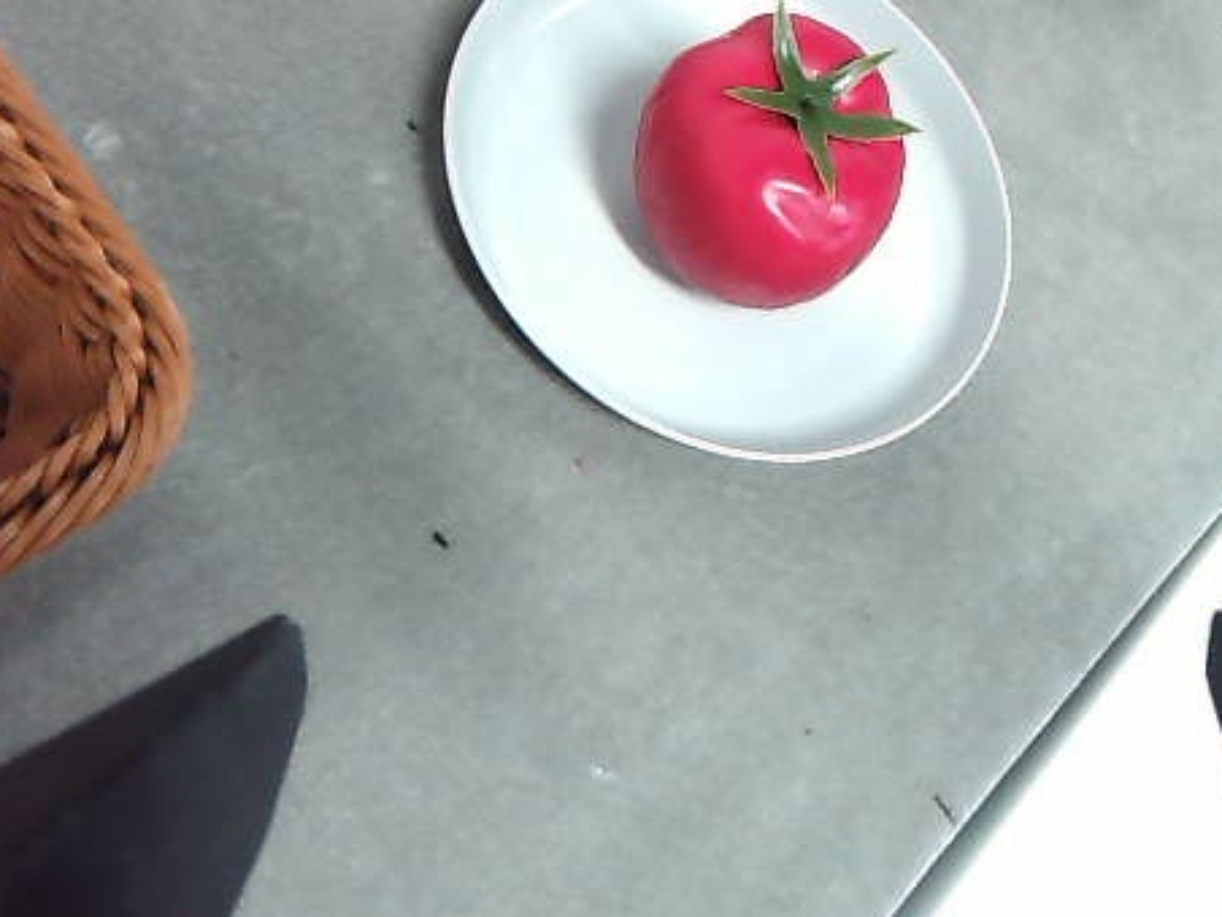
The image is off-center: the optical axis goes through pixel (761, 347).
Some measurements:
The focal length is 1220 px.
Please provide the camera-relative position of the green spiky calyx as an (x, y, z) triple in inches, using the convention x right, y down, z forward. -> (0.5, -2.7, 13.4)
